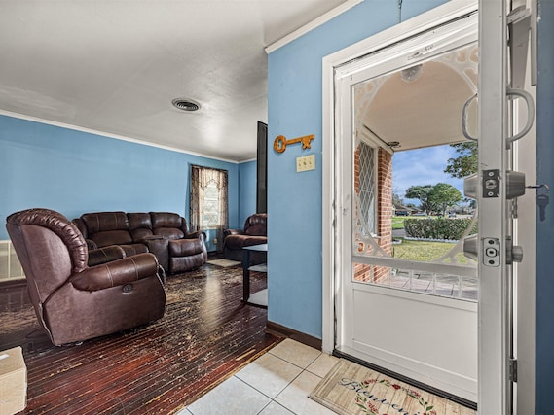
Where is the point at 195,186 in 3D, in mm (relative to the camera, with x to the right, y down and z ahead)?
(-1903, -497, 5977)

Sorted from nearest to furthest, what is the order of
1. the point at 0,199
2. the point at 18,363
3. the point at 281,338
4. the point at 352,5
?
the point at 18,363 → the point at 352,5 → the point at 281,338 → the point at 0,199

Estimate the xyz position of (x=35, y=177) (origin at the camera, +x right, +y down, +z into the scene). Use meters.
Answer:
(-3.64, -0.45, 3.82)

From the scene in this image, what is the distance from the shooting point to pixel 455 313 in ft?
4.76

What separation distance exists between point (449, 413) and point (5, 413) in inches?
86.0

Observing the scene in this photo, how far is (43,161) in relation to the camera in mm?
3891

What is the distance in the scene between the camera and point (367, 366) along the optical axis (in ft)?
5.54

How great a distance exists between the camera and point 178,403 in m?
1.37

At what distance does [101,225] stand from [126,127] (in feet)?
5.58

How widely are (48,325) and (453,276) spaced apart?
106 inches

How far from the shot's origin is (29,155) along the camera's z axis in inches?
148

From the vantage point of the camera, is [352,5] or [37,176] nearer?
[352,5]

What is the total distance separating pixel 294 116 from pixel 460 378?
1940 millimetres

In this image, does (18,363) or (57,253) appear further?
(57,253)

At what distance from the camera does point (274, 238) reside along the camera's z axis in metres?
2.18

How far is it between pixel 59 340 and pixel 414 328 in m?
2.42

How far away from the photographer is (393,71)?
5.43ft

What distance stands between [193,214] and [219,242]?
100cm

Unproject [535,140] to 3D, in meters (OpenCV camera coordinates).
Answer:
(0.94, -0.25, 0.98)

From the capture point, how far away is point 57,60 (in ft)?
7.76

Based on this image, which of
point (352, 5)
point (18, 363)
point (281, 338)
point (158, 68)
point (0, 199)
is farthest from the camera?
point (0, 199)

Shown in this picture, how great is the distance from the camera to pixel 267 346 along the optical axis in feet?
6.44

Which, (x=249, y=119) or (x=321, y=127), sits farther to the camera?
(x=249, y=119)
